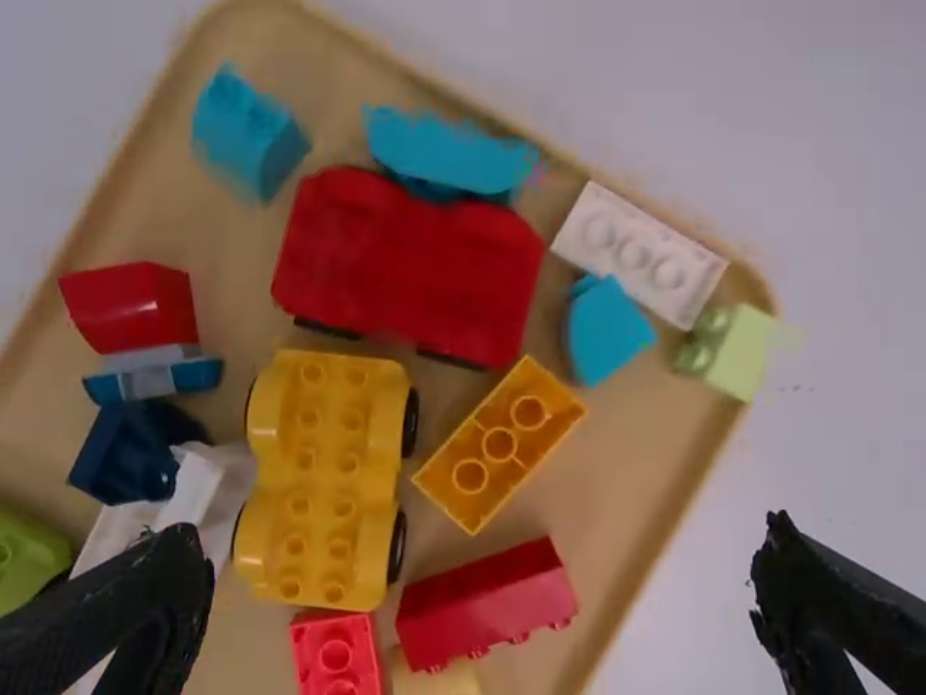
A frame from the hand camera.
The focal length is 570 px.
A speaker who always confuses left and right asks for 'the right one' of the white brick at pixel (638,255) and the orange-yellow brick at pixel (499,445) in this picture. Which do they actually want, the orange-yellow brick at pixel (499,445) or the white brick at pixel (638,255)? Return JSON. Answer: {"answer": "the orange-yellow brick"}
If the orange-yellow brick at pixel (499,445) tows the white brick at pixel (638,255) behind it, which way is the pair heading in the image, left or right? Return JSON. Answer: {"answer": "left"}
